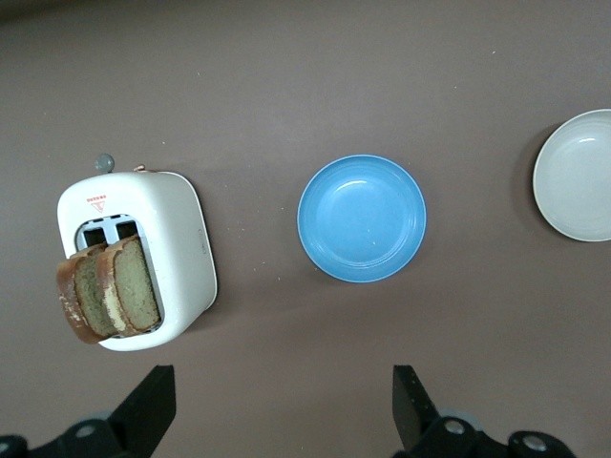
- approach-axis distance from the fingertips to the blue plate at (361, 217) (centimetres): 43.2
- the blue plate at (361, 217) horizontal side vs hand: right
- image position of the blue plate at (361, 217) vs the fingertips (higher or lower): higher
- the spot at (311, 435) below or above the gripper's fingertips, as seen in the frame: below
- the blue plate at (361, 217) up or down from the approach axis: up
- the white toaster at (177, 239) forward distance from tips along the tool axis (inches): 12.3
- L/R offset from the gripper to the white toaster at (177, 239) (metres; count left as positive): +0.159
